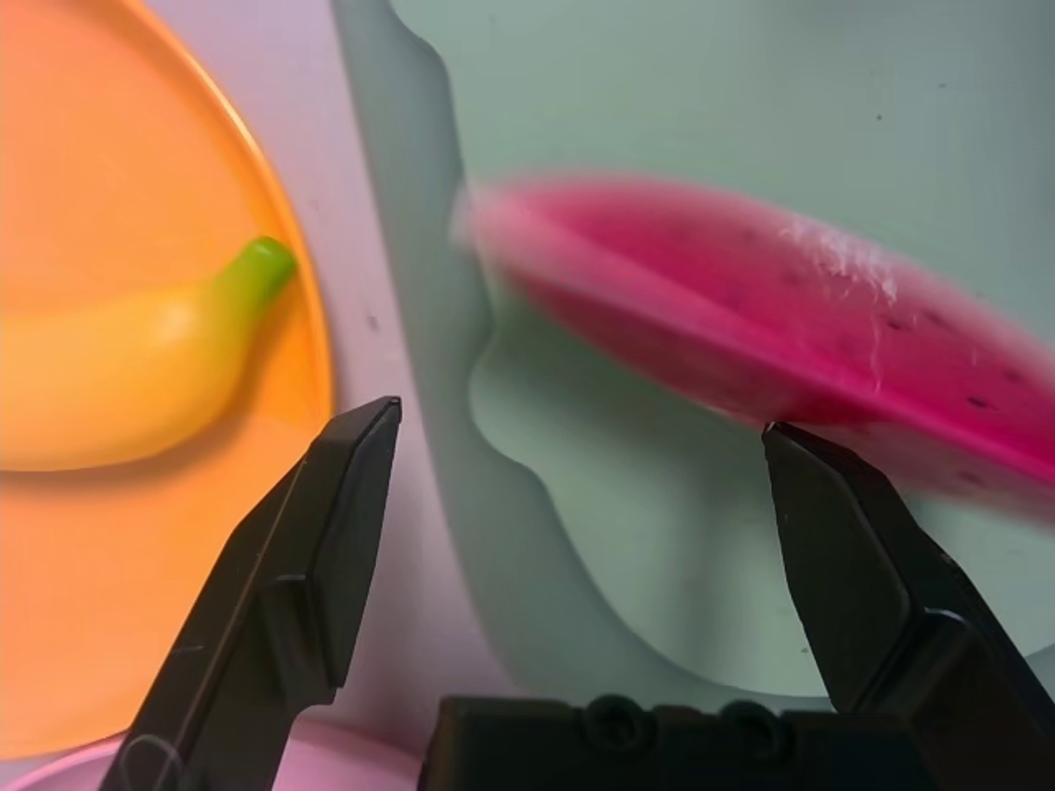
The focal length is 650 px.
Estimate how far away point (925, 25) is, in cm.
14.4
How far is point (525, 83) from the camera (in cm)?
14.9
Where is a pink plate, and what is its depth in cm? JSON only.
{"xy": [874, 383], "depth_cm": 10.3}
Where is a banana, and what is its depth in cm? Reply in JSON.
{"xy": [107, 383], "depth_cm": 13.6}
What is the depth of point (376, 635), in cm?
17.9
